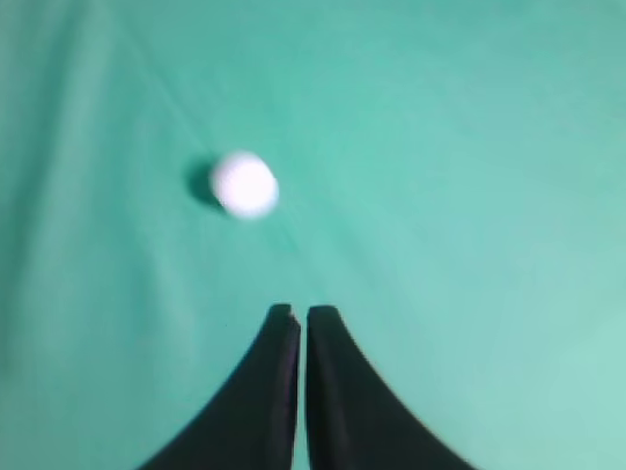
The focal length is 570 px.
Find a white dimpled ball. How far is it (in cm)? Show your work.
Location: (243, 182)
Edge pixels: (225, 157), (263, 214)
Span in pixels = sqrt((263 - 225)^2 + (214 - 157)^2) = 69 px
True span: about 4.9 cm
Depth = focal length * true span / span in pixels = 570 * 4.9 / 69 = 40.5 cm
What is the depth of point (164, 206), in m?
0.415
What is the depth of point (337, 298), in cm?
38.2
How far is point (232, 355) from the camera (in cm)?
37.5
